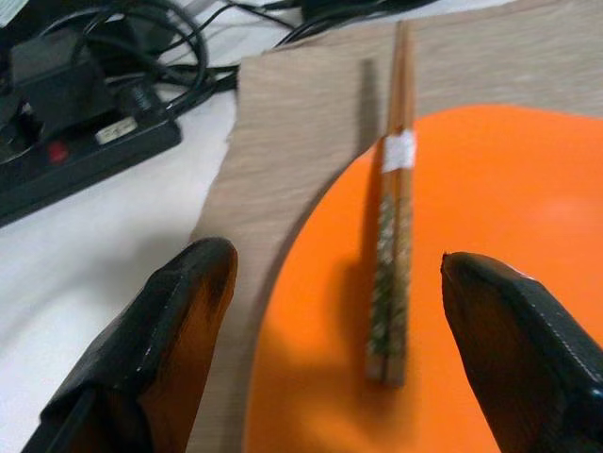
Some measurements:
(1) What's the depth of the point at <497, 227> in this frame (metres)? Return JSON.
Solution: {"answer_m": 0.159}
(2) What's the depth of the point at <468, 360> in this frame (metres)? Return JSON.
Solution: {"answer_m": 0.088}
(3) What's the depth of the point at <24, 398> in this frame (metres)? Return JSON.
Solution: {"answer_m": 0.160}
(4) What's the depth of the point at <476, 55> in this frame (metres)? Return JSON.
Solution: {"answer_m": 0.273}
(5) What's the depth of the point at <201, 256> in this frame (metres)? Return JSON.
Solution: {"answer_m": 0.088}
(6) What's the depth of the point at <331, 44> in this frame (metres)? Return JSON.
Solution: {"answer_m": 0.316}
